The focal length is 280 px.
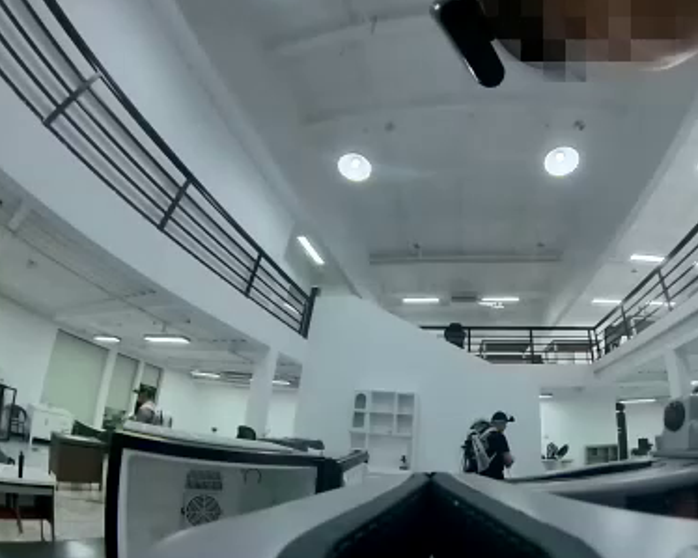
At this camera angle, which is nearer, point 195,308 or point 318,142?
point 195,308

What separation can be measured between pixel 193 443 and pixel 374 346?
4.154 metres

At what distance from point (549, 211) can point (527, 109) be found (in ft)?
6.464

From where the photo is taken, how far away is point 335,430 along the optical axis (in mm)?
3879

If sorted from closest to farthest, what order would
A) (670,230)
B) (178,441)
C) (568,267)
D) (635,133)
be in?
(178,441), (635,133), (670,230), (568,267)

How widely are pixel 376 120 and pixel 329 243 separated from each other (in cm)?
241.9

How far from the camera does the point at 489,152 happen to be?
154.51 inches

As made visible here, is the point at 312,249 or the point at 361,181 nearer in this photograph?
the point at 361,181

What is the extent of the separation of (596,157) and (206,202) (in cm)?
553.4

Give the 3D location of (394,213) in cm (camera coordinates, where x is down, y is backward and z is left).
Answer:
(-126.0, -540.0, -83.3)

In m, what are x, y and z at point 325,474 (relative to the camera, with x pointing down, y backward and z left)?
(0.421, -0.536, 0.073)

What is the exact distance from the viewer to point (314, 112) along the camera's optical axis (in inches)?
162.86

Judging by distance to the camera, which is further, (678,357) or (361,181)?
(361,181)

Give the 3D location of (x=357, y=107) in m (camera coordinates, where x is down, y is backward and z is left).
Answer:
(-2.464, -3.940, -0.019)

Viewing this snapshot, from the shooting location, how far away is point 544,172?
380.3cm

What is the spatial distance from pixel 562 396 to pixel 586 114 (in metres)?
5.417

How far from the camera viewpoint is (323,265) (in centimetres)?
624.2

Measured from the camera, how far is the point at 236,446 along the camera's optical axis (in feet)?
1.649

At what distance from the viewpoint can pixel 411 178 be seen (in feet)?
15.415

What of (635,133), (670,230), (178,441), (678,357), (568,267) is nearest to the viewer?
(178,441)

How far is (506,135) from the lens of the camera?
3633 millimetres

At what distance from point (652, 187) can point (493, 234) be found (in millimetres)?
2978

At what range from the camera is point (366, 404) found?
12.859ft
